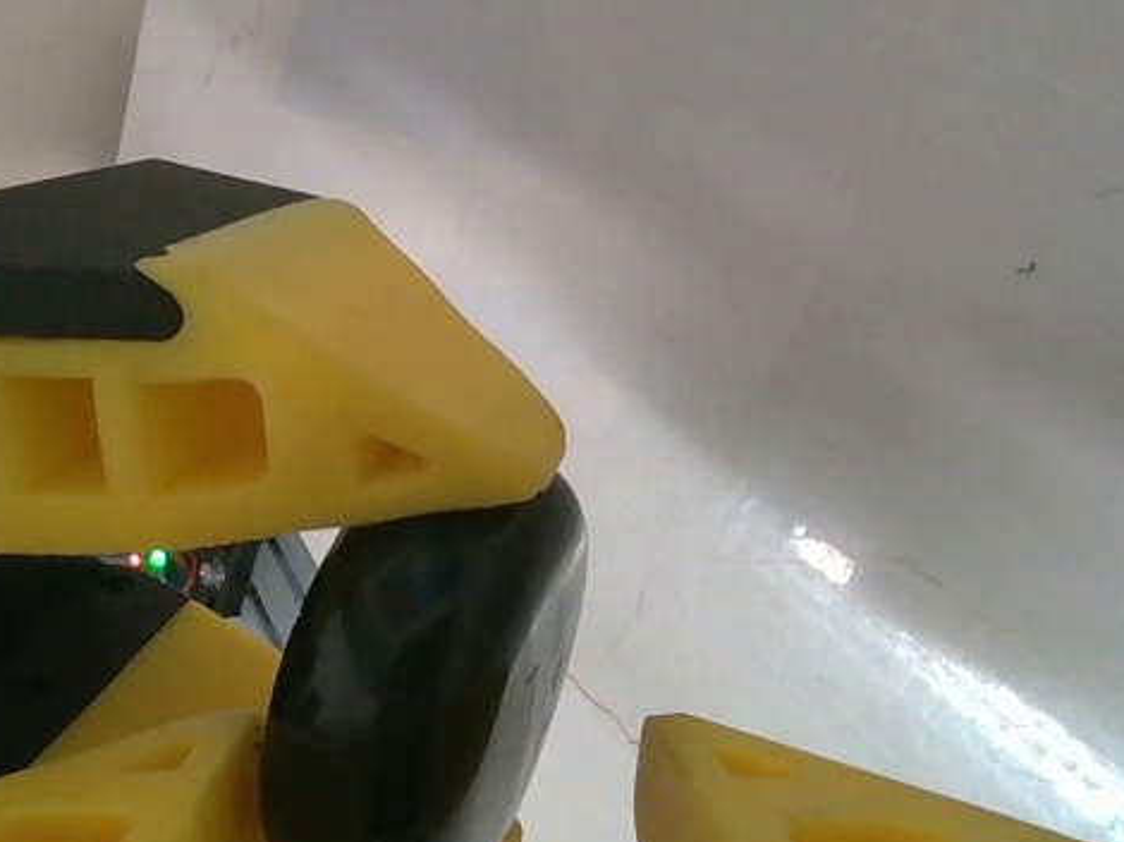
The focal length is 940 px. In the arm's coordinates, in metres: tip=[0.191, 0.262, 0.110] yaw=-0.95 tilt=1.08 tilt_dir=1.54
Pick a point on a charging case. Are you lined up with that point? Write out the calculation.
Charging case: at (422, 730)
Where the gripper would land if lowered straight down: (969, 664)
Error right in the picture ≈ 0.016 m, ignoring height (the point only appears left of the landing spot because of the viewpoint)
Error up in the picture ≈ 0.007 m, ignoring height (the point only appears below the landing spot because of the viewpoint)
Picture right, in the arm's axes = (cos(yaw), sin(yaw)) = (cos(-0.95), sin(-0.95)) = (0.582, -0.813)
Picture up, in the arm's axes = (-sin(yaw), cos(yaw)) = (0.813, 0.582)
Move = error right × picture right + error up × picture up = 0.016 × (0.582, -0.813) + 0.007 × (0.813, 0.582) = (0.015, -0.009) m
Target = tip + move = (0.191, 0.262) + (0.015, -0.009) = (0.206, 0.253) m
Length of the move = √(0.015² + (-0.009)²) = 0.017 m
Lined up (within 0.02 m)? 0.017 < 0.02, so yes
